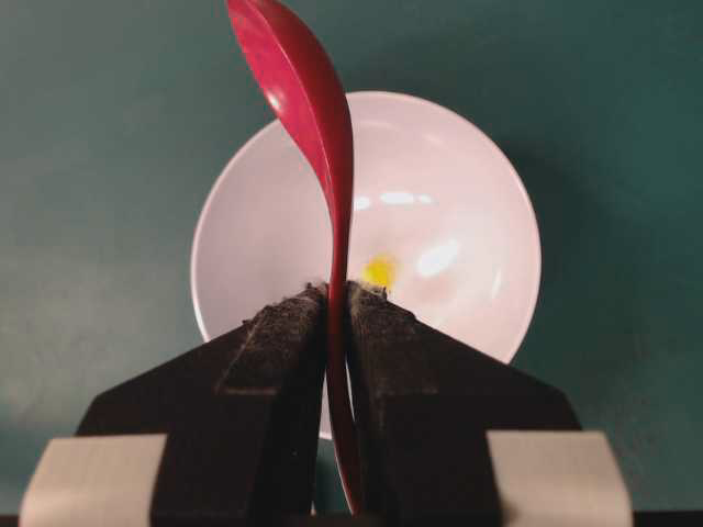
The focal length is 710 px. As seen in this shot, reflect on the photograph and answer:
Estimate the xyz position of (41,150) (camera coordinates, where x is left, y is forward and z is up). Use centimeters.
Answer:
(18.1, 42.1, 7.3)

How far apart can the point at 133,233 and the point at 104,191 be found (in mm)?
32

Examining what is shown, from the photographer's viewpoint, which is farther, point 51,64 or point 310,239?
point 51,64

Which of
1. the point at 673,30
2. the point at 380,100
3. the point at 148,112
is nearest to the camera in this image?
the point at 380,100

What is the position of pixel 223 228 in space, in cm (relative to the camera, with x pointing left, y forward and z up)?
(5.6, 32.4, 2.1)

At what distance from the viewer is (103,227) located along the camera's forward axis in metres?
0.404

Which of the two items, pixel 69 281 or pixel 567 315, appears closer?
pixel 567 315

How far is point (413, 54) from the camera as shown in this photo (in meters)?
0.383

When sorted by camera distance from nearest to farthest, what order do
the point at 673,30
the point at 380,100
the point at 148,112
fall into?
the point at 380,100, the point at 673,30, the point at 148,112

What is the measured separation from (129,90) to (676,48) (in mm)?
297

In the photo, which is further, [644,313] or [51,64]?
[51,64]

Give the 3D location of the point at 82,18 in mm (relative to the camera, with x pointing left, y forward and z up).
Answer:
(160, 431, 155)

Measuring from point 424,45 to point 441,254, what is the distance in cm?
11.8

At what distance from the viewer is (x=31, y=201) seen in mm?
416

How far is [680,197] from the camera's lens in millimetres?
343

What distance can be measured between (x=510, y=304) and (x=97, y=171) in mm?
250

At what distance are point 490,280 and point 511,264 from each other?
0.67 inches

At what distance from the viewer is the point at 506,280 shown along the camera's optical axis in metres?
0.308

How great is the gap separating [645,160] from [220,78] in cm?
23.1

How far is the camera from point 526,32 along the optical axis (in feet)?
1.223

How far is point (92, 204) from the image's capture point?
40.8cm

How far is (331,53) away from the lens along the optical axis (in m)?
0.394

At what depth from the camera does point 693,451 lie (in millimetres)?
321
